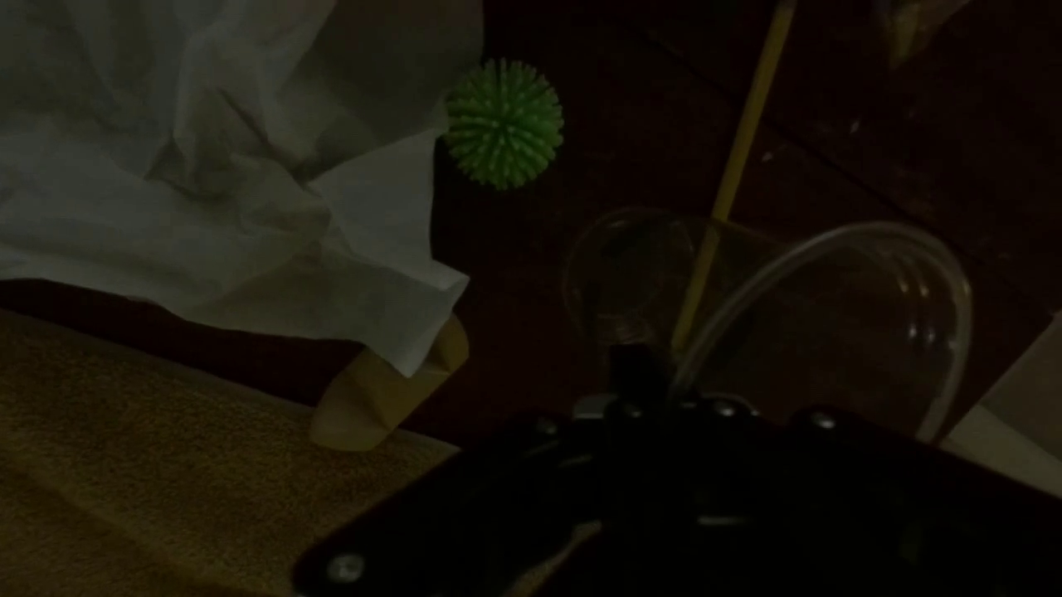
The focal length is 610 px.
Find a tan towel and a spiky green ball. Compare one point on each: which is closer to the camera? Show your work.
Tan towel: pixel (125, 481), depth ≈ 23.0 cm
Spiky green ball: pixel (505, 124), depth ≈ 18.4 cm
Compare the depths: 18.4 < 23.0
Answer: spiky green ball
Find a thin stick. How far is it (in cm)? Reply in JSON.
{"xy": [742, 157], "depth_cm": 23.9}
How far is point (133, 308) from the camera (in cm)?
20.9
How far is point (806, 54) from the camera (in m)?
0.225
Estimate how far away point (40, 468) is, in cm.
21.9
